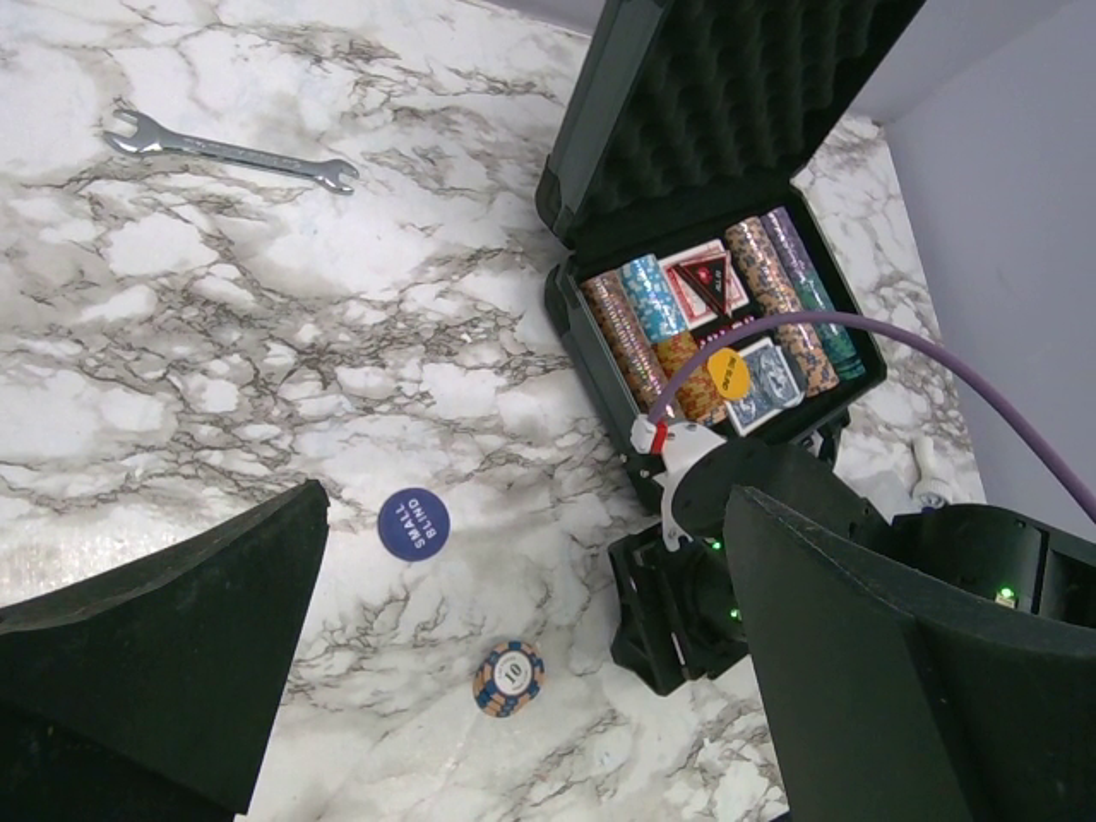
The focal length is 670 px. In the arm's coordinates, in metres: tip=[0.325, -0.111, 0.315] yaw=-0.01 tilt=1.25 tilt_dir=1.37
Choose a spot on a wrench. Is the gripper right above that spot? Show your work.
Wrench: at (232, 154)
Spot straight below the gripper: (291, 591)
Offset right in the picture: about -0.072 m
Offset up in the picture: about 0.277 m
Picture right, in the arm's axes = (cos(yaw), sin(yaw)) = (cos(-0.01), sin(-0.01)) = (1.000, -0.010)
Picture up, in the arm's axes = (-sin(yaw), cos(yaw)) = (0.010, 1.000)
Move = offset right * picture right + offset up * picture up = -0.072 * (1.000, -0.010) + 0.277 * (0.010, 1.000) = (-0.069, 0.278) m
Goal = tip + move = (0.325, -0.111) + (-0.069, 0.278) = (0.256, 0.167) m
Length of the move = sqrt((-0.069)^2 + 0.278^2) = 0.286 m
Lined up (within 0.02 m)? 0.286 >= 0.02, so no
